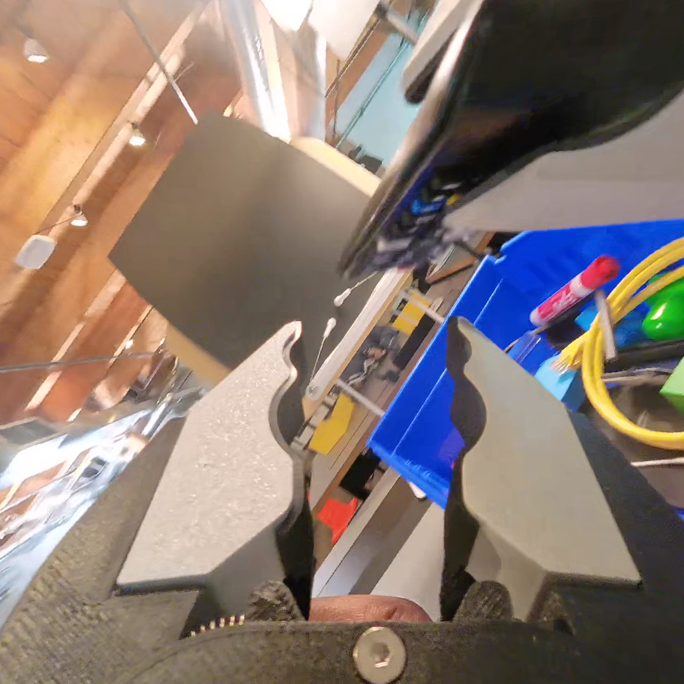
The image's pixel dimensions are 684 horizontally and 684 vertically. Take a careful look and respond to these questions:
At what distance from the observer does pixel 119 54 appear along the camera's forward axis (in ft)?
10.576

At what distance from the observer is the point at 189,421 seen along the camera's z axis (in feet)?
0.306

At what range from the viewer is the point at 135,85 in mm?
3240

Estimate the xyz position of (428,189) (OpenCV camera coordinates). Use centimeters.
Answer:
(1.8, -3.0, 8.6)

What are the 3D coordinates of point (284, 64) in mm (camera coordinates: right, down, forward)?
(-543, -2778, 4548)

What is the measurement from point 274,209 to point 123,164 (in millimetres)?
4388

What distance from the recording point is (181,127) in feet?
14.152

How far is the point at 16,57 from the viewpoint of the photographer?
2.829m

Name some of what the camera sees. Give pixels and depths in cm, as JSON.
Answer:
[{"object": "red-capped tube", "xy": [574, 289], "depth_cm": 30.9}, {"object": "blue bin", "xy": [421, 438], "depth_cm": 37.4}]

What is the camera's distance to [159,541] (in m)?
0.068

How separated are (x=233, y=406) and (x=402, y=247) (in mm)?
53

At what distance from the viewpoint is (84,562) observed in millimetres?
66

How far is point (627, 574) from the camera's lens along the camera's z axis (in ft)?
0.186

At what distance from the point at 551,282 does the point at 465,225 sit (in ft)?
1.001

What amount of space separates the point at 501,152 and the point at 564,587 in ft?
0.239
